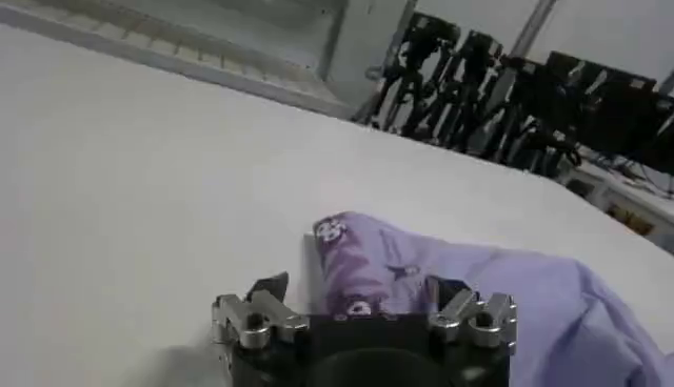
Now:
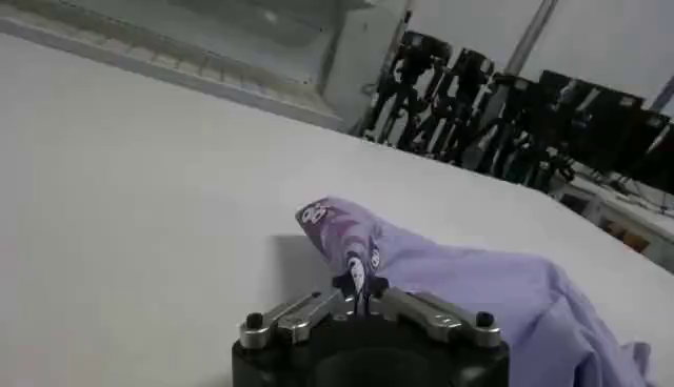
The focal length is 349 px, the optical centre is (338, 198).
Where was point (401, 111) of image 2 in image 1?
[407, 97]
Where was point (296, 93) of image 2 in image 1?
[299, 78]
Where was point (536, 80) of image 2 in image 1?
[544, 62]
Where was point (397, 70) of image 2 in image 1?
[402, 54]
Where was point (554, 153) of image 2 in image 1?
[561, 137]
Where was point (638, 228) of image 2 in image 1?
[645, 214]
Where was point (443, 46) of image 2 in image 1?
[451, 28]
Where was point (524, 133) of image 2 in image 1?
[531, 117]
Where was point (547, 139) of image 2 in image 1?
[554, 123]
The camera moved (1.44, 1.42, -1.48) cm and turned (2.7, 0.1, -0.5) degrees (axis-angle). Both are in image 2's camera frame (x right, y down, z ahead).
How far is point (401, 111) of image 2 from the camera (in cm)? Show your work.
Same point in image 1: (407, 97)
Lens distortion: small
Corrected for the turn = (407, 97) rotated by (-2.7, -0.1, 0.5) degrees = (406, 115)
Disparity in x = 406 - 401 = 5 px, too small to triangulate
Depth ~ 124.2 cm
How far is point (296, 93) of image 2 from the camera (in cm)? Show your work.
Same point in image 1: (299, 78)
Lens distortion: small
Corrected for the turn = (299, 78) rotated by (-2.7, -0.1, 0.5) degrees = (300, 96)
Disparity in x = 300 - 296 = 4 px, too small to triangulate
Depth ~ 117.5 cm
